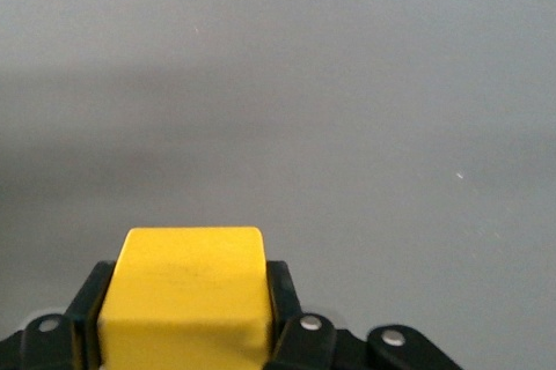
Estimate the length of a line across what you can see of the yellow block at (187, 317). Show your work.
True size ≈ 4.6 cm
Endpoints: (100, 317), (271, 317)
Size in the image = 271 - 100 = 171 px
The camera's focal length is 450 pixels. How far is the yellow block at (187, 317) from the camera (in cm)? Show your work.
Distance = focal length · true size / size in the image = 450 · 4.6 / 171 = 12.1 cm
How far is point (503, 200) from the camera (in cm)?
46.4
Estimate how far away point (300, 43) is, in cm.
43.6
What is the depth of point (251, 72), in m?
0.45
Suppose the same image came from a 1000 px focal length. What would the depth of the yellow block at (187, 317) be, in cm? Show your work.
Distance = focal length · true size / size in the image = 1000 · 4.6 / 171 = 26.9 cm
